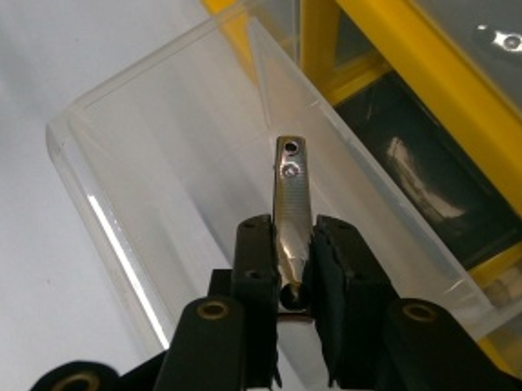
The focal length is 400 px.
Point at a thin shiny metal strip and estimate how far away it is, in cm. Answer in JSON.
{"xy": [290, 206], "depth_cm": 9.3}
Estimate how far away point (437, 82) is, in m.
0.098
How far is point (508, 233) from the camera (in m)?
0.190
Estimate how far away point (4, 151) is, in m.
0.248
